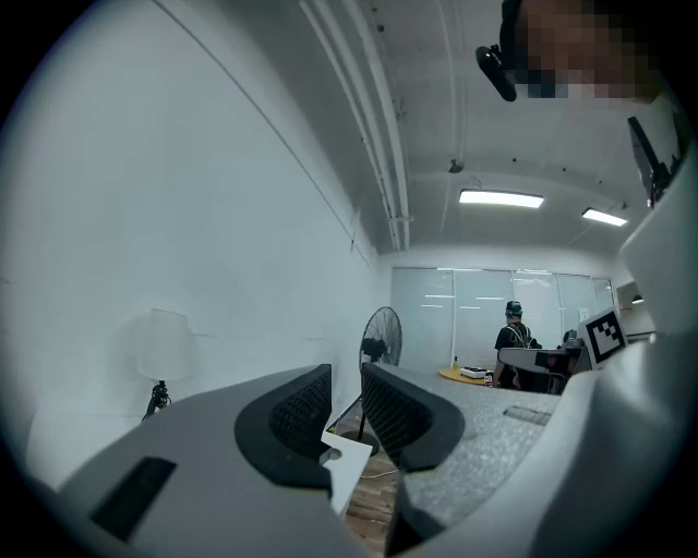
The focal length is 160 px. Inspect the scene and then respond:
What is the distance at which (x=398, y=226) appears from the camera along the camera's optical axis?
110.76 inches

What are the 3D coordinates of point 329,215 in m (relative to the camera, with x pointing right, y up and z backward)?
(-0.199, 0.601, -1.458)

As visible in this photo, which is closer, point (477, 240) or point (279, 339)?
point (279, 339)

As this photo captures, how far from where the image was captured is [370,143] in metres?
1.317

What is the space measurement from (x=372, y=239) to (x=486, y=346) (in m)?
2.930

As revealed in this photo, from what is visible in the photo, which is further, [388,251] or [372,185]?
[388,251]

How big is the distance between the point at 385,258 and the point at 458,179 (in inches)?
82.49

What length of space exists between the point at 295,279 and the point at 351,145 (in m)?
2.145

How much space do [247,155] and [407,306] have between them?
3.121 meters

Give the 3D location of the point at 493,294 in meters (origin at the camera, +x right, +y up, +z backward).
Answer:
(2.736, -0.289, -2.585)

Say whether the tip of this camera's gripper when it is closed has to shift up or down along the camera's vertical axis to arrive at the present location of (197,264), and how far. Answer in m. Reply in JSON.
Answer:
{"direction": "up", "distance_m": 0.112}

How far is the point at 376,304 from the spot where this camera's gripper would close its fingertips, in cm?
315.8

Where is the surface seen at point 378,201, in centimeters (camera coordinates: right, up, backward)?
(53.9, 154.3, -300.6)

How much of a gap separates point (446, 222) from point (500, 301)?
200.0 centimetres

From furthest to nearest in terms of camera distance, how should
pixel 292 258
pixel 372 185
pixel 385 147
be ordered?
pixel 372 185 > pixel 385 147 > pixel 292 258

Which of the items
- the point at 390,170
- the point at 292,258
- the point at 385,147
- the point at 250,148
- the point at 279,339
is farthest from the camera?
the point at 390,170

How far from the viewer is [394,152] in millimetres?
1368

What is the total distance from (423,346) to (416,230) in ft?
8.000

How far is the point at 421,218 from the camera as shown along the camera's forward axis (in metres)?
3.513

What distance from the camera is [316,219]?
126.4cm

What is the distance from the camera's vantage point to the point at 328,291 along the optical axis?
1.472 meters

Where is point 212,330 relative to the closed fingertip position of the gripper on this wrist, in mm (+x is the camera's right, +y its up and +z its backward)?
(-565, -151, -417)

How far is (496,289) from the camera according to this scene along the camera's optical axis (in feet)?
8.498

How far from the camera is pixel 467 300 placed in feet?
8.944

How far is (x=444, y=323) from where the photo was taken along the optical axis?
108.06 inches

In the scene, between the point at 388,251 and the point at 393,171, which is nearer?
the point at 393,171

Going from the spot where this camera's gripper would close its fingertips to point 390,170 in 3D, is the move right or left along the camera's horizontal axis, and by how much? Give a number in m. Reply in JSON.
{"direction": "right", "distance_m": 0.467}
